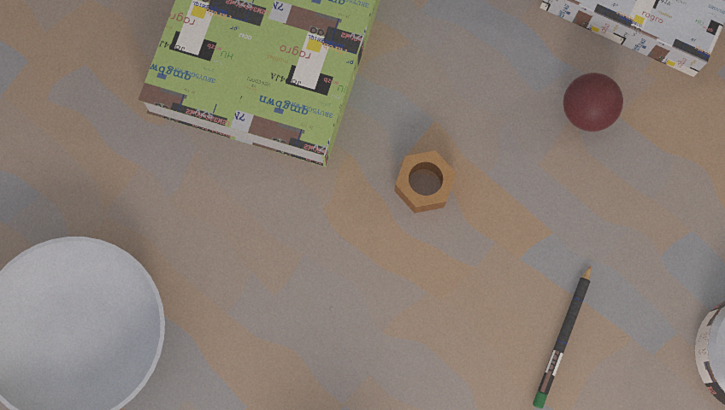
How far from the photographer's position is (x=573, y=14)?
0.74 m

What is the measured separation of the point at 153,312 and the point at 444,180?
22.4cm

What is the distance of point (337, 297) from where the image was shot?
0.71 meters

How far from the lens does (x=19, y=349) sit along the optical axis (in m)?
0.69

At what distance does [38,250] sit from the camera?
26.81 inches

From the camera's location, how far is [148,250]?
71.3cm

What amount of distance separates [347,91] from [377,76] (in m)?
0.04

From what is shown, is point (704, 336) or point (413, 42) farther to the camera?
point (413, 42)

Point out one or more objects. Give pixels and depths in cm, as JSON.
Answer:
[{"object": "pen", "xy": [562, 340], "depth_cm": 69.4}, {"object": "nut", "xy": [432, 165], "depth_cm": 71.3}]

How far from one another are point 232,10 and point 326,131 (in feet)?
0.38

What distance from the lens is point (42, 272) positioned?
69.4 centimetres

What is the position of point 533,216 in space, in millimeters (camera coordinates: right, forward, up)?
(125, 721, -8)

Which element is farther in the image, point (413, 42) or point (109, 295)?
point (413, 42)

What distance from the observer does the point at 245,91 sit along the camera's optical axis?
0.71 metres

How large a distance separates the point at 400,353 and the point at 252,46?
24.5cm

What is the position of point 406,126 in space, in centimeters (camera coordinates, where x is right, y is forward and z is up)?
(3.3, 73.5, 5.8)

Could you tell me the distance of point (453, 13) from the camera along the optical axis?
2.479 feet
